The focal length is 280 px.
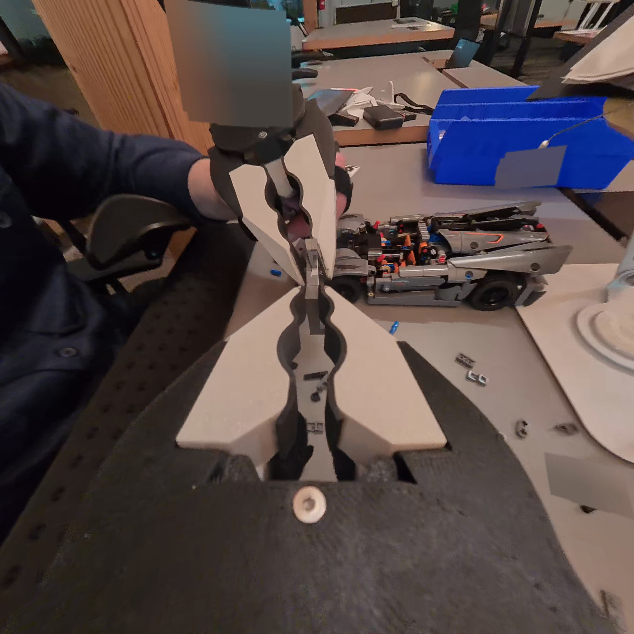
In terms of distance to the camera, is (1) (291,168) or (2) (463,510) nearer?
(2) (463,510)

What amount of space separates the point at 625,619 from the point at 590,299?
0.273 metres

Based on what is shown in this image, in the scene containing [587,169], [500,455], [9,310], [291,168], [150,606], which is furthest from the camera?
[587,169]

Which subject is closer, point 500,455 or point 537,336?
point 500,455

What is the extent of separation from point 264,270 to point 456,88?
956mm

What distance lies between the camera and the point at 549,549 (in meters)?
0.048

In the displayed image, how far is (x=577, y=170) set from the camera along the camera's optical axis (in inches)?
17.55

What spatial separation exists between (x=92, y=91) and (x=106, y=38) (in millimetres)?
103

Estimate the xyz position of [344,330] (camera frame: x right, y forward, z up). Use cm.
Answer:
(1.0, 10.0, -0.5)

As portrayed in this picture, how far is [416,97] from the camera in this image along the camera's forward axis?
0.820 m

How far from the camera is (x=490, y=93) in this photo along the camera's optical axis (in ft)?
1.799

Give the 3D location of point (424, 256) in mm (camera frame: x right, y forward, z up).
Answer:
(119, 307, 67)

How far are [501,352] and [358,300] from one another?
0.153m

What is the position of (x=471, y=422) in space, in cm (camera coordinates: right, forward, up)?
(3.8, 6.9, -2.6)

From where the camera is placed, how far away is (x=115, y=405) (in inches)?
9.47

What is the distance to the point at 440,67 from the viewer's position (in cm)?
122.4

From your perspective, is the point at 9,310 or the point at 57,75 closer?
the point at 9,310

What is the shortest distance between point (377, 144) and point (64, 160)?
611mm

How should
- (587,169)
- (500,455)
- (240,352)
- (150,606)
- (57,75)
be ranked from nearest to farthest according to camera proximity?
(150,606)
(500,455)
(240,352)
(587,169)
(57,75)

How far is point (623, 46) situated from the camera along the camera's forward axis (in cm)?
25.2

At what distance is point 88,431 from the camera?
227 mm

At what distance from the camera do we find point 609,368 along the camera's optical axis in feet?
0.838

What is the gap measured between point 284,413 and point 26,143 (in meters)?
0.414
